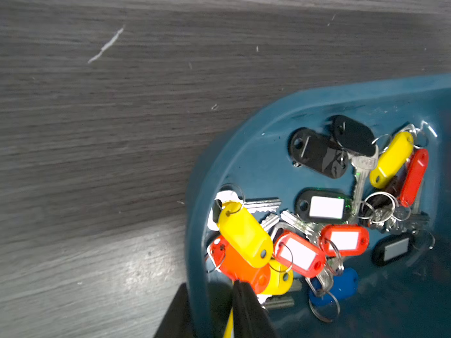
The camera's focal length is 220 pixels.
Input: Could a small rightward step, from the camera's view, help line the gripper up with the yellow tag @ (x=392, y=160)?
Output: yes
Input: Which direction, as seen by the camera, would carry the yellow tag @ (x=392, y=160) away from the red-tagged key @ (x=297, y=253) rather than toward it: right or left?
Output: right
